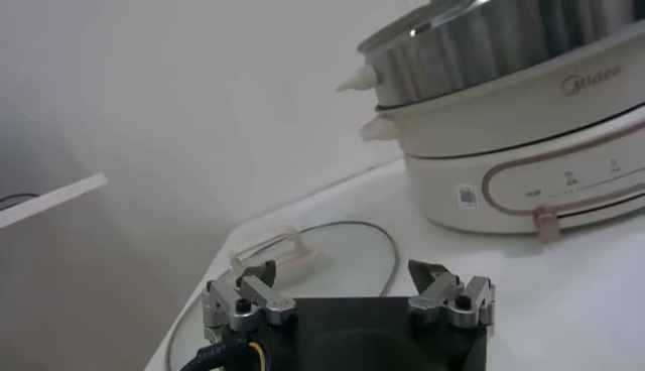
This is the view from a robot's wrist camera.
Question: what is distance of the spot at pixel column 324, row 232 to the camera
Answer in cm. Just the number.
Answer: 51.2

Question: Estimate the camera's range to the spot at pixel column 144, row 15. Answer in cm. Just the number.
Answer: 64.2

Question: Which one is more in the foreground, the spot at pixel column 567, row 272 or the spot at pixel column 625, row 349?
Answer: spot at pixel column 625, row 349

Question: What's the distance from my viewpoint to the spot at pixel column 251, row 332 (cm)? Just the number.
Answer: 14.7

